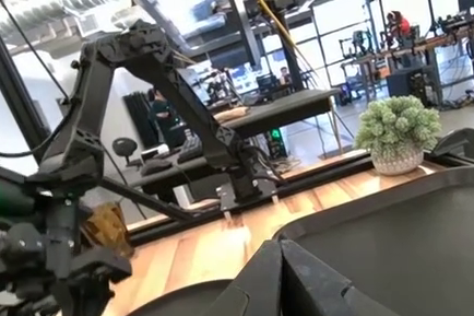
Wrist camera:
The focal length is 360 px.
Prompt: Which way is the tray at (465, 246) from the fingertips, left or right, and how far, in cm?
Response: right: 24.2 cm

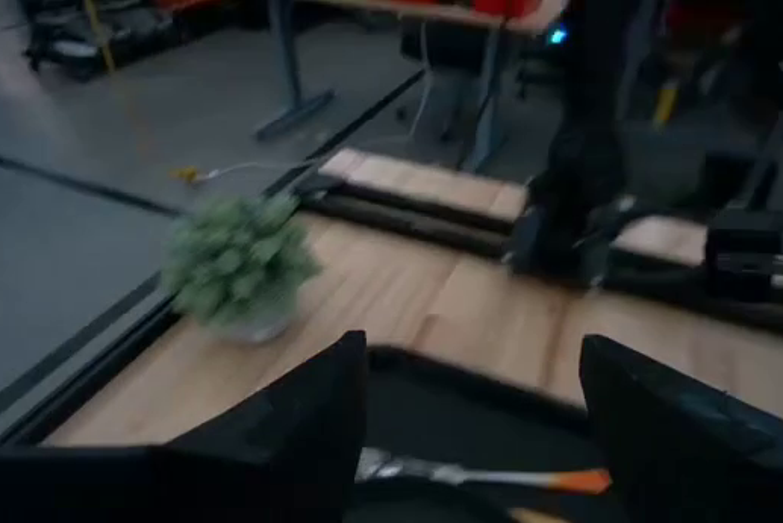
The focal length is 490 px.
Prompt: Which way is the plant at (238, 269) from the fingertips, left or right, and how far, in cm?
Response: left: 19.2 cm

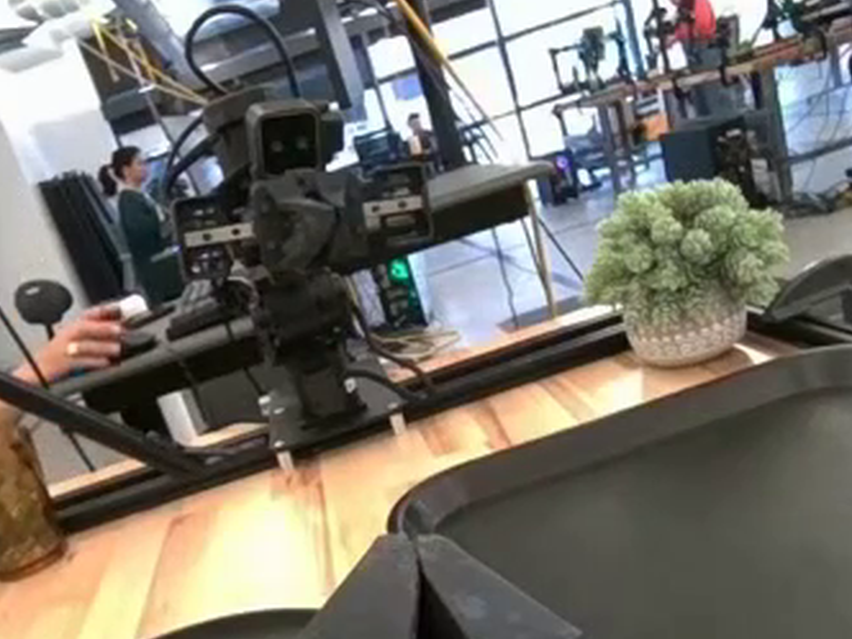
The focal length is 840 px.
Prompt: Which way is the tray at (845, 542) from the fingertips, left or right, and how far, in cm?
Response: right: 23.5 cm

